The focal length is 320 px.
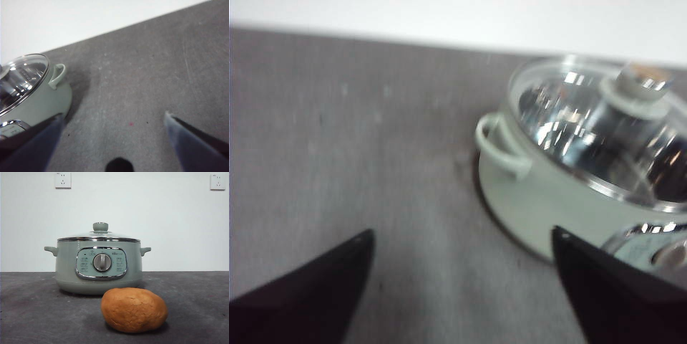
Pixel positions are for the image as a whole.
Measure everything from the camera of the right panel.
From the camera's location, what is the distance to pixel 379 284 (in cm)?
31.2

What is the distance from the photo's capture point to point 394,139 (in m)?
0.452

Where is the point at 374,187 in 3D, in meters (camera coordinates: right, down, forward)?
(-0.107, 0.018, 0.390)

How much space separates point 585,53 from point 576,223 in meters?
0.624

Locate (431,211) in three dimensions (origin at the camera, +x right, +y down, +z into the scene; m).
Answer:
(-0.037, 0.046, 0.382)

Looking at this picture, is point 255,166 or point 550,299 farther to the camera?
point 255,166

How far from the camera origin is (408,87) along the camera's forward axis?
1.793 feet

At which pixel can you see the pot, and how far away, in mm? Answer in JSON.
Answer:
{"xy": [530, 208], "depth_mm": 314}

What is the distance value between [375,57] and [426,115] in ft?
0.603

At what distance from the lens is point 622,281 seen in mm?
87

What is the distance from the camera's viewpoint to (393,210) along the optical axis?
0.373 meters

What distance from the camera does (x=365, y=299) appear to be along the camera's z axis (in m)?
0.300

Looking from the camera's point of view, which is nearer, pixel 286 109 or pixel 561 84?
pixel 561 84

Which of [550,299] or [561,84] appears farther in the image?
[561,84]

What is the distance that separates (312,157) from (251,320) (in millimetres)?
367

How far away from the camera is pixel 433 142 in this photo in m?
0.465

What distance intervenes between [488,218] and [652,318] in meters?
0.318

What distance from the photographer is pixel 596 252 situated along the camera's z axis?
107 mm
